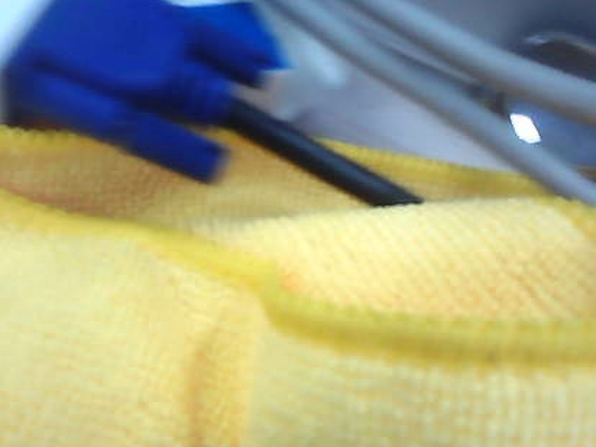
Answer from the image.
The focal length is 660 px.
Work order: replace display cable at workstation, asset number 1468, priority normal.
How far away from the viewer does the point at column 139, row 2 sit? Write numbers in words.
eleven centimetres
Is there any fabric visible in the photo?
Yes, fabric is visible in the photo.
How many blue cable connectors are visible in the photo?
One blue cable connector is visible.
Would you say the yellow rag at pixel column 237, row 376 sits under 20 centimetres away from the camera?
yes
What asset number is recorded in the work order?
Asset number 1468.
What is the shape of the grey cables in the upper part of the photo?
The grey cables are long, thin and cylindrical.
